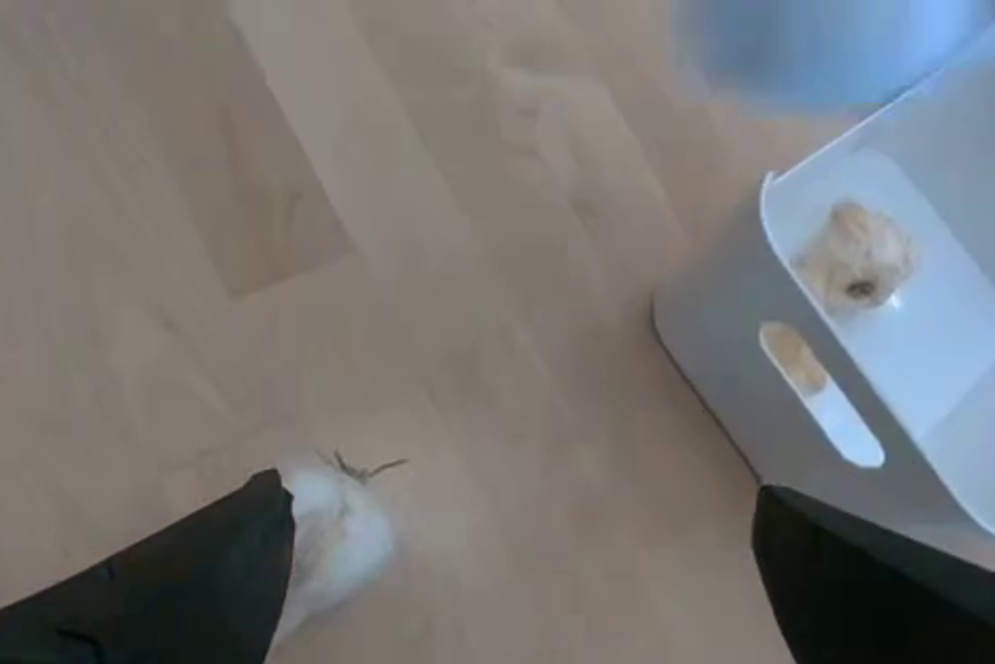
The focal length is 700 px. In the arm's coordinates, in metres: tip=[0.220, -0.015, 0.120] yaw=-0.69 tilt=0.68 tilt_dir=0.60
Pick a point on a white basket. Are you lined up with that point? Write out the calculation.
White basket: pixel (989, 372)
Going straight down, the gripper lands at: (416, 554)
Error right in the picture: about 0.270 m
Error up in the picture: about 0.086 m
Picture right, in the arm's axes = (cos(yaw), sin(yaw)) = (cos(-0.69), sin(-0.69)) = (0.771, -0.637)
Picture up, in the arm's axes = (-sin(yaw), cos(yaw)) = (0.637, 0.771)
Move = error right * picture right + error up * picture up = 0.270 * (0.771, -0.637) + 0.086 * (0.637, 0.771) = (0.263, -0.106) m
New position = tip + move = (0.220, -0.015) + (0.263, -0.106) = (0.483, -0.121) m
Distance to move = sqrt(0.263^2 + (-0.106)^2) = 0.284 m
Lined up (within 0.02 m)? 0.284 >= 0.02, so no
